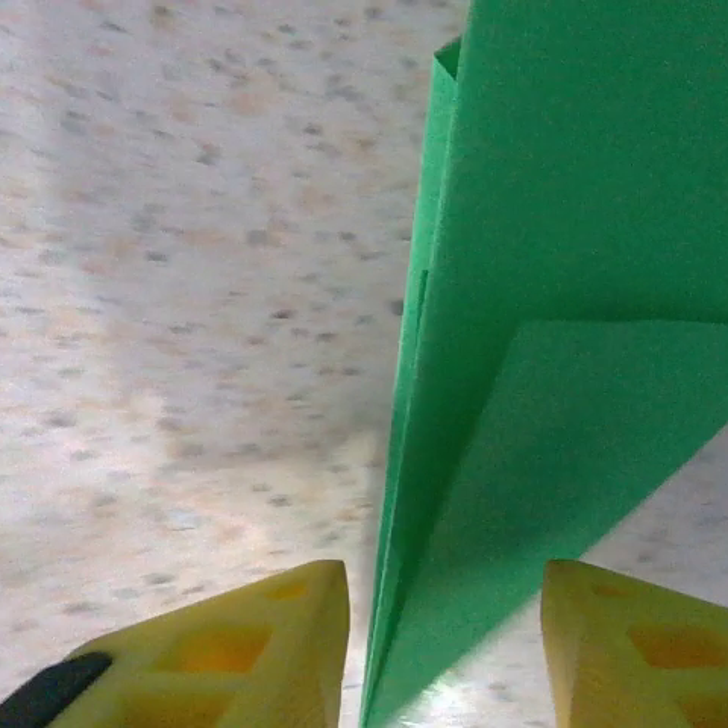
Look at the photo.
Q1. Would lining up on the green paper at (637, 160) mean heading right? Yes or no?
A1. Yes.

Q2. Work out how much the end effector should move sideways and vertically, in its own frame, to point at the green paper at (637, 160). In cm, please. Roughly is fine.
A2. Right: 3 centimetres, then up: 6 centimetres.

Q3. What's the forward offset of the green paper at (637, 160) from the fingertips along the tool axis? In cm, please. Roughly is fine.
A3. Around 4 centimetres.

